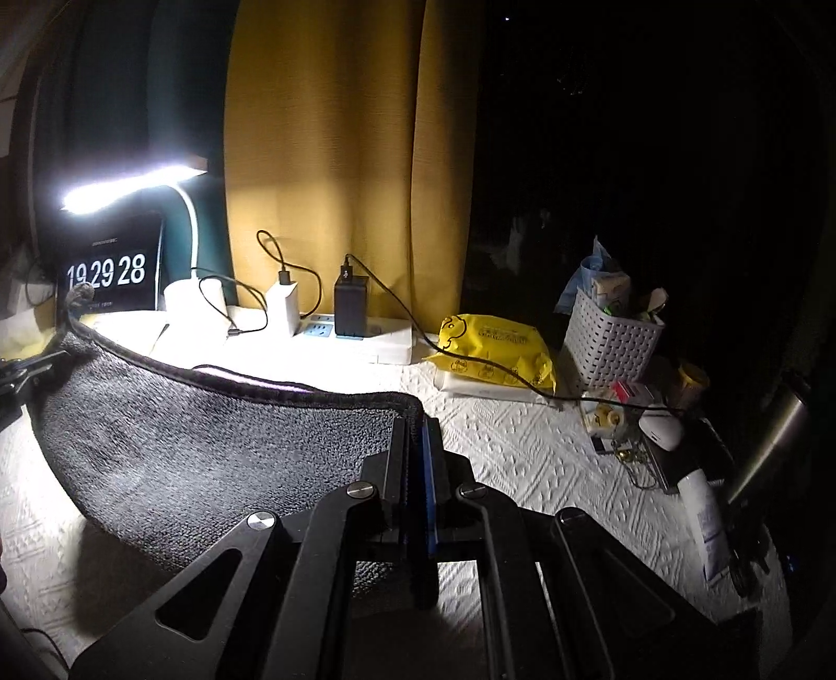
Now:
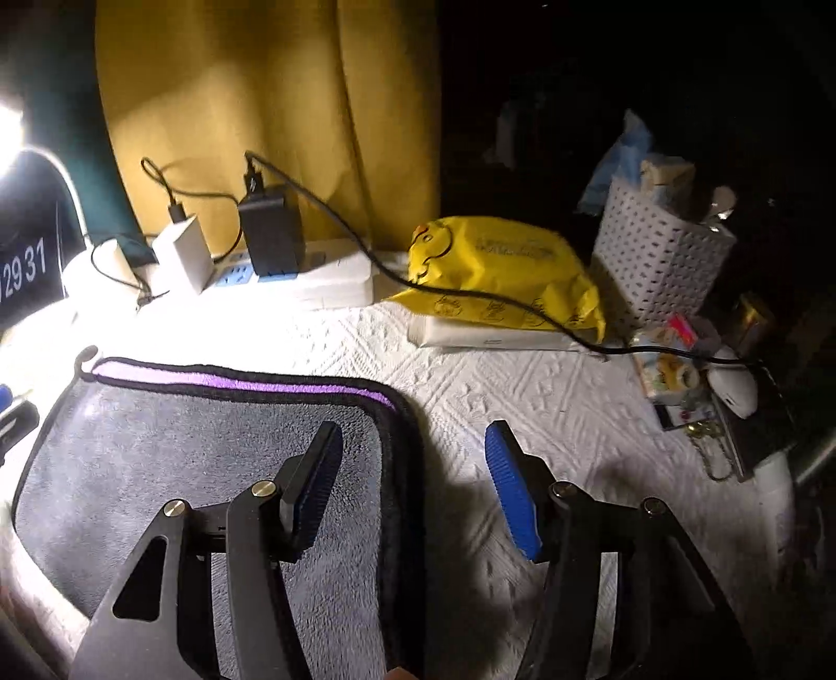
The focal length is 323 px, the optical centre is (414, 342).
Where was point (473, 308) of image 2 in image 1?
[474, 368]
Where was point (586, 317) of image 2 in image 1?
[544, 379]
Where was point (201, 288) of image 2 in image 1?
[293, 334]
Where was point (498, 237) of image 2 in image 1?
[494, 328]
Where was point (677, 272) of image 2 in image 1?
[614, 352]
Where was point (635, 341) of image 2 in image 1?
[582, 397]
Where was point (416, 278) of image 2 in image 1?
[442, 347]
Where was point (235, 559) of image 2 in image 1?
on the gripper
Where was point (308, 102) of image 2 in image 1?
[384, 223]
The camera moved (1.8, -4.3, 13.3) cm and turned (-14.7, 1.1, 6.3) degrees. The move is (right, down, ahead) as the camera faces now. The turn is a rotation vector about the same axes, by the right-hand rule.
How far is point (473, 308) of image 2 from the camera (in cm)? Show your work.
In image 1: (474, 368)
Lens distortion: small
With the camera's turn undone = (474, 368) rotated by (14.7, -1.1, -6.3) degrees = (466, 278)
Parallax in y = 278 - 308 = -30 px
Pixels from centre = 278 - 342 = -64 px
Depth = (focal length * move down - pixels from centre * move ahead) / parallax = (323 * (-4.3) - (-64) * 13.3) / (-30) = (-1388.9 - (-851.2)) / (-30) = -537.7 / (-30) = 17.9 cm
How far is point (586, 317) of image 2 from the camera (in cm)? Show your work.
In image 1: (544, 379)
Lens distortion: too large to triangulate
Depth: about 19.1 cm
